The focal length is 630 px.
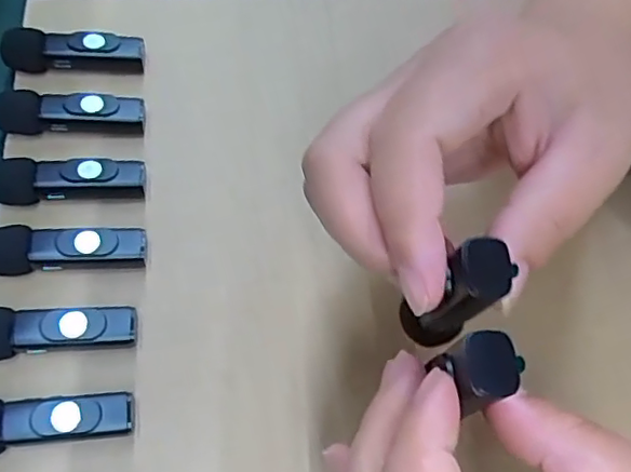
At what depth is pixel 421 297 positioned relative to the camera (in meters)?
0.156

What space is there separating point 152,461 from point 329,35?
8.51 inches

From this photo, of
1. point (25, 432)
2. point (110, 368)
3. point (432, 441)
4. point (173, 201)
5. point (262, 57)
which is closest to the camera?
point (432, 441)

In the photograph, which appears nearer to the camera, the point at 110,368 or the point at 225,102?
the point at 110,368

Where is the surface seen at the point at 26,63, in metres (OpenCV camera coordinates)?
(-0.136, -0.081, 0.291)

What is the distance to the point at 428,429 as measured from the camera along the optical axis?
142 mm

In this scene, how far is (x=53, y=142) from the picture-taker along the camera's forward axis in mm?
284

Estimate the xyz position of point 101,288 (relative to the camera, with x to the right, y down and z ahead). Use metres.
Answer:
(-0.089, 0.022, 0.259)

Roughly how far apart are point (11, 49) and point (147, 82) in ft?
0.205

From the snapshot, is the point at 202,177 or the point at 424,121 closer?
the point at 424,121

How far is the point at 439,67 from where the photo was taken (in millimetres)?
173

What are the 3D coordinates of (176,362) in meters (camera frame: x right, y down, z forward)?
(-0.055, 0.050, 0.248)

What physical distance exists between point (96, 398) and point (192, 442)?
0.129 feet

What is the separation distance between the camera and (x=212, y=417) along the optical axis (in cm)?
24.2

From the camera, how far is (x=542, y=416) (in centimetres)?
15.9

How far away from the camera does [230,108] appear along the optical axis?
29.8cm

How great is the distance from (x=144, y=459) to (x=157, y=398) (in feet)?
0.074

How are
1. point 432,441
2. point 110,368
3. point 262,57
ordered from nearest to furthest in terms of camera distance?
point 432,441 < point 110,368 < point 262,57

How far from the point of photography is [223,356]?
251 mm

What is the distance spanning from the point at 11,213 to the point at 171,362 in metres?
0.096

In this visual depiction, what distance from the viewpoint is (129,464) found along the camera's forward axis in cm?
23.1

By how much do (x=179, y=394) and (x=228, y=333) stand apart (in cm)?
3.0

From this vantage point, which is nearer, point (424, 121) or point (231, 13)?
point (424, 121)
